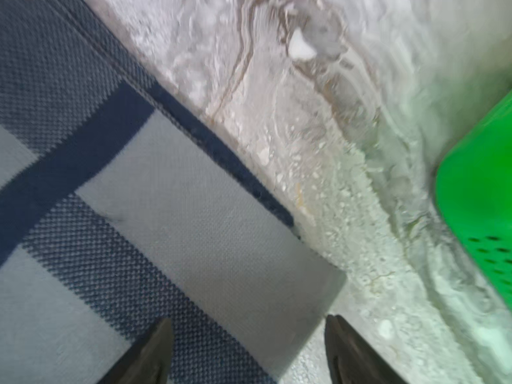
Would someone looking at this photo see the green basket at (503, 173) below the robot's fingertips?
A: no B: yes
A
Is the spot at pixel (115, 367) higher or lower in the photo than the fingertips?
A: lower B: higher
A
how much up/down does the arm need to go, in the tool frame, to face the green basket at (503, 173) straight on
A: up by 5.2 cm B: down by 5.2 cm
A
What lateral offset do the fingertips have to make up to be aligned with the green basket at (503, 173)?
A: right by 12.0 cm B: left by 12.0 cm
A
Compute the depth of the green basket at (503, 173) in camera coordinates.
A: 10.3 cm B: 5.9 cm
A
